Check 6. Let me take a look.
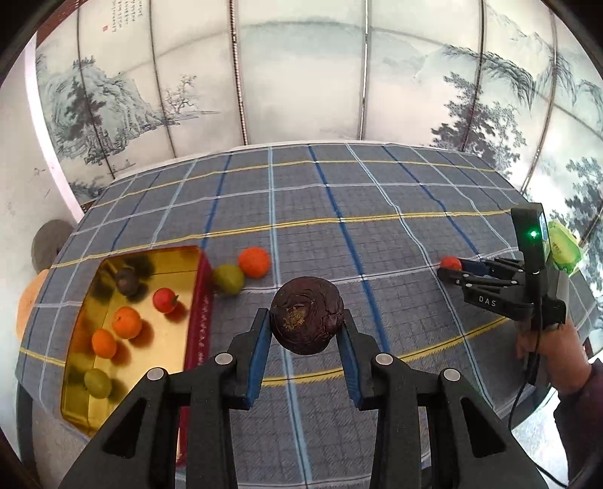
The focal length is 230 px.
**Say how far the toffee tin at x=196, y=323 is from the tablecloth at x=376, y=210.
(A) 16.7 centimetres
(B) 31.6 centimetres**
B

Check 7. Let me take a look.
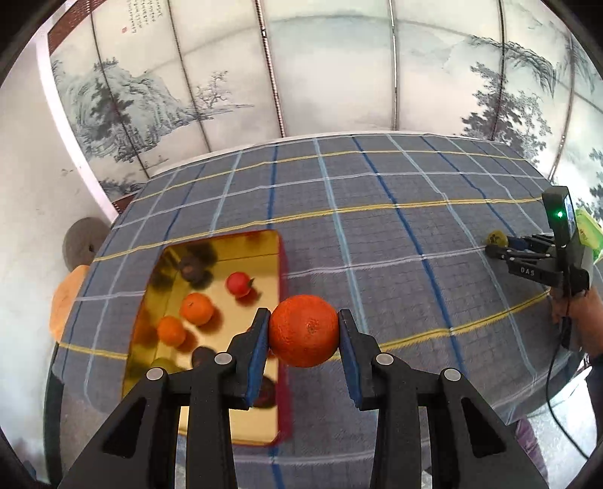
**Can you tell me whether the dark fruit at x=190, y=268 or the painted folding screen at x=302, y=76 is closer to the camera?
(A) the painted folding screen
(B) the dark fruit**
B

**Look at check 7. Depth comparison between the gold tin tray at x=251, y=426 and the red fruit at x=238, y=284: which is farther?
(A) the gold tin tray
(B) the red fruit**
B

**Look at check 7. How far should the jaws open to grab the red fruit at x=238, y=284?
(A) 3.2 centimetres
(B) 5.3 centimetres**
A

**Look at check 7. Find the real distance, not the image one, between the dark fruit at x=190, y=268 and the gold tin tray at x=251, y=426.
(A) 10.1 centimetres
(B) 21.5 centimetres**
B

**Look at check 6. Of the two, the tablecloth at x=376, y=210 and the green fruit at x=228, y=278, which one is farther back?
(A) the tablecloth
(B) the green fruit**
A

